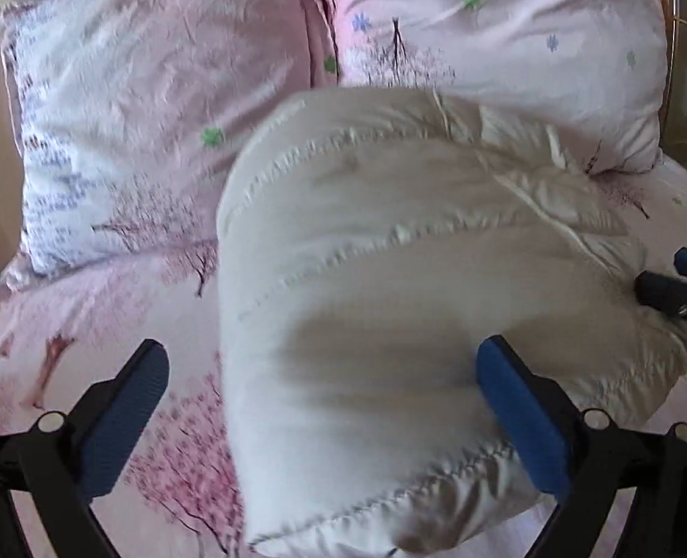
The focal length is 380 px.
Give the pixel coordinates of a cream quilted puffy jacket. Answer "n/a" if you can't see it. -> (386,238)
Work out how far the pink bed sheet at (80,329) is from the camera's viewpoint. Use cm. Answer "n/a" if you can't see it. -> 33.0
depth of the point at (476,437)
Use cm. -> 10.4
